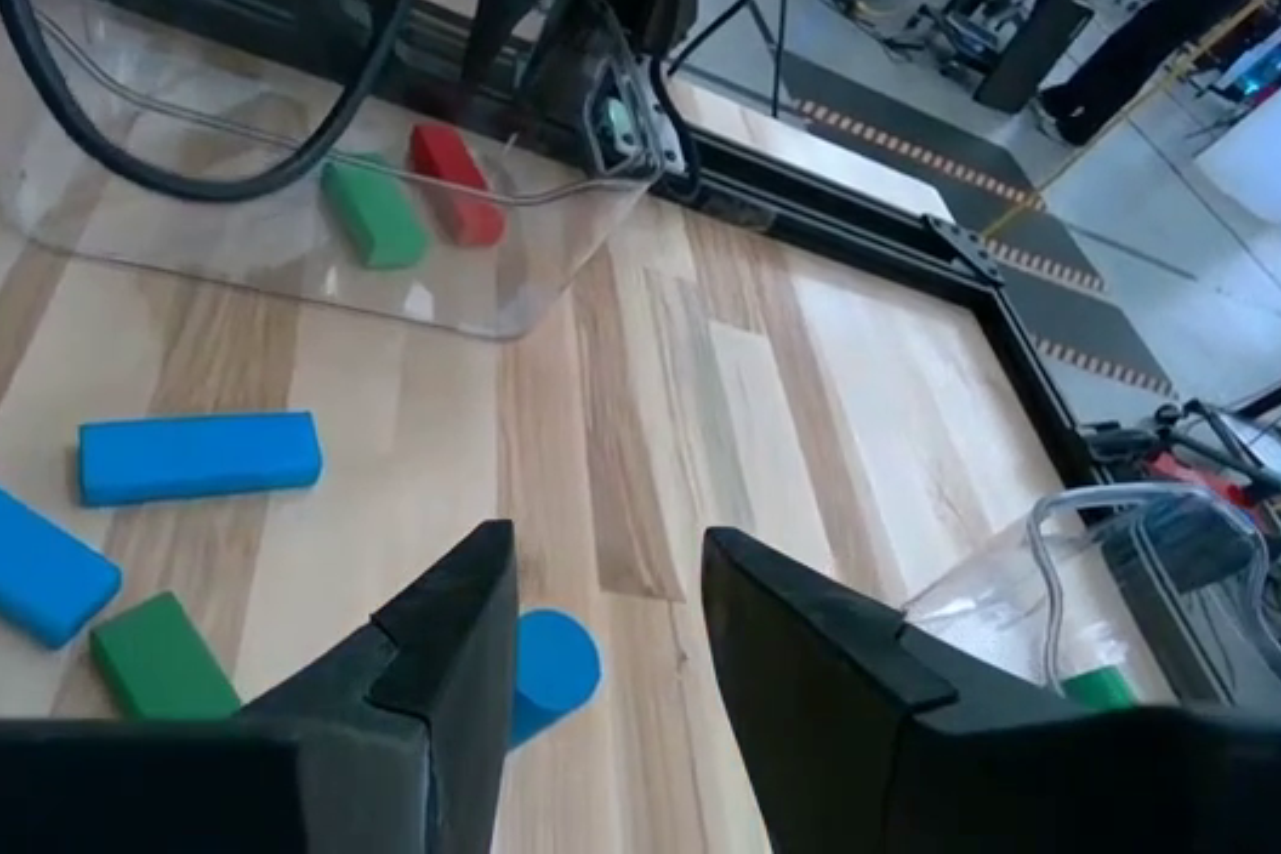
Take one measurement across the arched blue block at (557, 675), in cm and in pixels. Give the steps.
Real size ≈ 3.0 cm
Endpoints: (555, 721), (561, 612)
Apparent size = √((561 − 555)² + (721 − 612)²) = 109 px
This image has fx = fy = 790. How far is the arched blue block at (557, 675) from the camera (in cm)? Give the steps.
Depth = focal length × real size / apparent size = 790 × 3.0 / 109 = 21.7 cm
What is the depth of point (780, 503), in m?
0.390
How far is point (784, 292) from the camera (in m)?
0.512
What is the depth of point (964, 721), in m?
0.056
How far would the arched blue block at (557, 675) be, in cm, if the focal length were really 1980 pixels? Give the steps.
Depth = focal length × real size / apparent size = 1980 × 3.0 / 109 = 54.5 cm
